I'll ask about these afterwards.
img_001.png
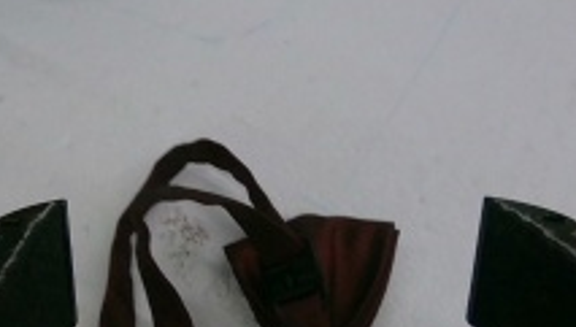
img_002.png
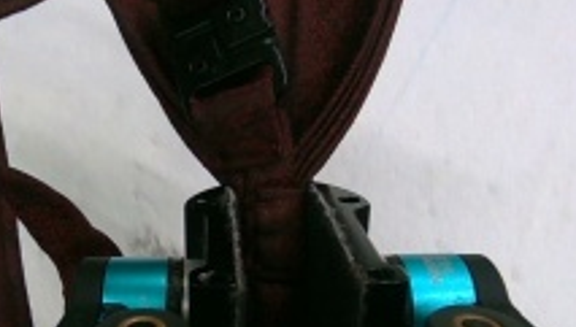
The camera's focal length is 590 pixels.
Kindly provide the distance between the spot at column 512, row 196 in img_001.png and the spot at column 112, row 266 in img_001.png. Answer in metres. Straight-line distance, the spot at column 512, row 196 in img_001.png to the spot at column 112, row 266 in img_001.png: 0.151 metres.
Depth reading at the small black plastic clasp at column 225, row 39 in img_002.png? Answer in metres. Judging by eye, the small black plastic clasp at column 225, row 39 in img_002.png is 0.095 metres from the camera.
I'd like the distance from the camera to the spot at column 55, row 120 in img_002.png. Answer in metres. Judging by eye, the spot at column 55, row 120 in img_002.png is 0.201 metres from the camera.
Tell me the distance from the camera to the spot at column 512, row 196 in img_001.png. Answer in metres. Along the camera's viewing axis, the spot at column 512, row 196 in img_001.png is 0.234 metres out.
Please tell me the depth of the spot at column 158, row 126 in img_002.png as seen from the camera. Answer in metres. The spot at column 158, row 126 in img_002.png appears at a camera distance of 0.204 metres.
